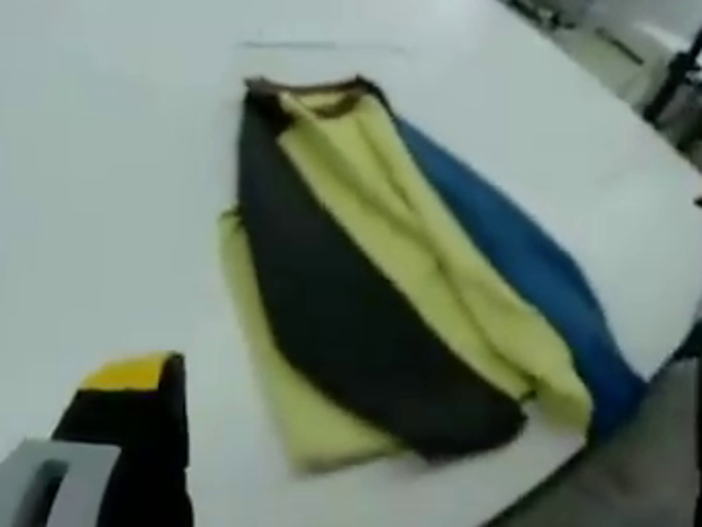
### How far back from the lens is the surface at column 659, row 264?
That's 43.4 cm.

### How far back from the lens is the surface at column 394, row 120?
That's 45.7 cm.

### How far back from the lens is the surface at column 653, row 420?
That's 30.5 cm.

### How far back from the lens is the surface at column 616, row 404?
That's 29.6 cm.

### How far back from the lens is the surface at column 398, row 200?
That's 38.7 cm.

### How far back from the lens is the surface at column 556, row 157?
That's 52.4 cm.

